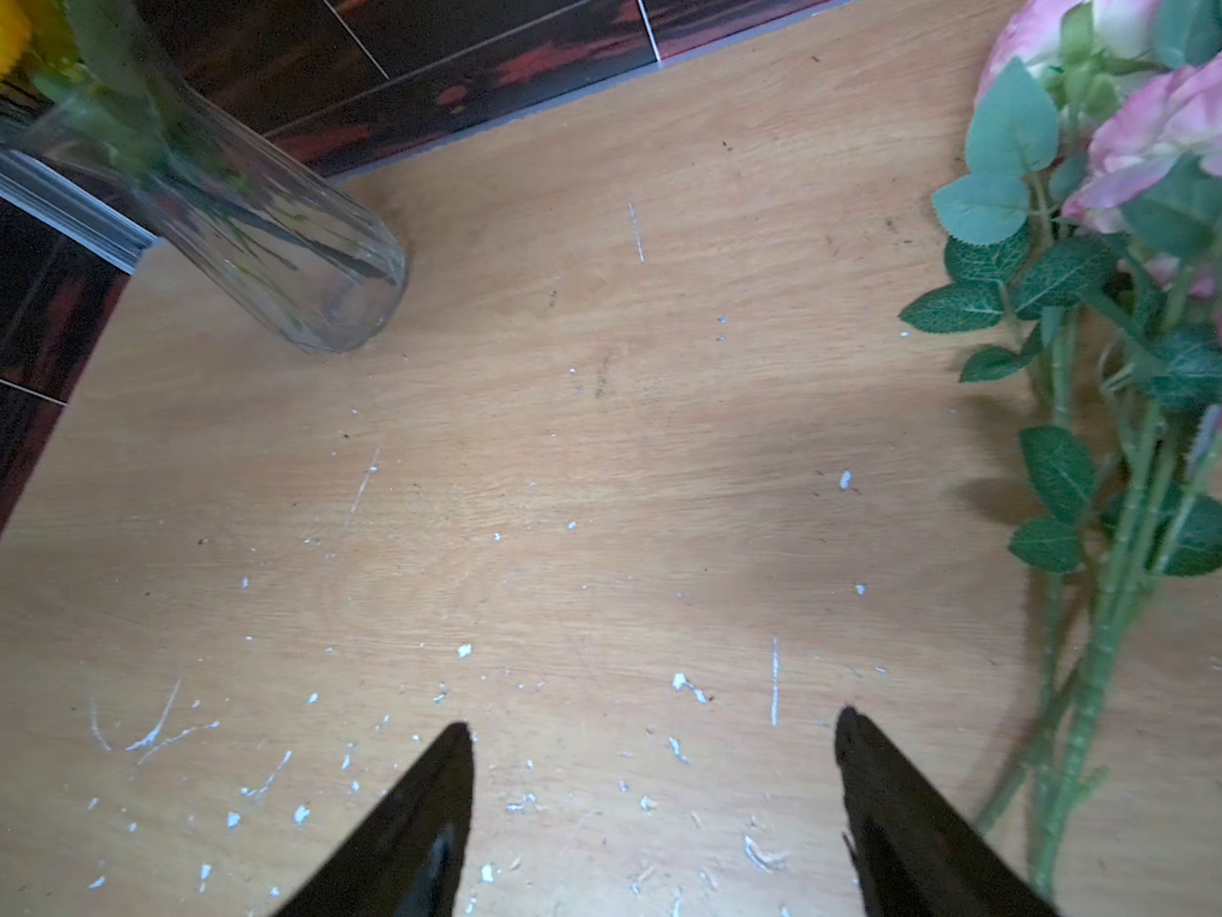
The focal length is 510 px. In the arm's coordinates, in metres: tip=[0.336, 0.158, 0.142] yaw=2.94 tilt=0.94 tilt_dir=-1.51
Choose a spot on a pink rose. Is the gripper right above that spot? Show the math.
Pink rose: pixel (1029, 40)
Spot straight below the gripper: (758, 727)
Offset right in the picture ≈ 0.151 m
Offset up in the picture ≈ 0.263 m
Picture right, in the arm's axes = (cos(yaw), sin(yaw)) = (cos(2.94), sin(2.94)) = (-0.980, 0.200)
Picture up, in the arm's axes = (-sin(yaw), cos(yaw)) = (-0.200, -0.980)
Move = offset right * picture right + offset up * picture up = 0.151 * (-0.980, 0.200) + 0.263 * (-0.200, -0.980) = (-0.201, -0.228) m
Target = tip + move = (0.336, 0.158) + (-0.201, -0.228) = (0.135, -0.070) m
Length of the move = sqrt((-0.201)^2 + (-0.228)^2) = 0.304 m
Lined up (within 0.02 m)? 0.304 >= 0.02, so no
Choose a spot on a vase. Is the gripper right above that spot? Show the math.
Vase: pixel (291, 246)
Spot straight below the gripper: (758, 727)
Offset right in the picture ≈ -0.266 m
Offset up in the picture ≈ 0.259 m
Picture right, in the arm's axes = (cos(yaw), sin(yaw)) = (cos(2.94), sin(2.94)) = (-0.980, 0.200)
Picture up, in the arm's axes = (-sin(yaw), cos(yaw)) = (-0.200, -0.980)
Move = offset right * picture right + offset up * picture up = -0.266 * (-0.980, 0.200) + 0.259 * (-0.200, -0.980) = (0.209, -0.307) m
Target = tip + move = (0.336, 0.158) + (0.209, -0.307) = (0.545, -0.149) m
Length of the move = sqrt(0.209^2 + (-0.307)^2) = 0.371 m
Lined up (within 0.02 m)? 0.371 >= 0.02, so no
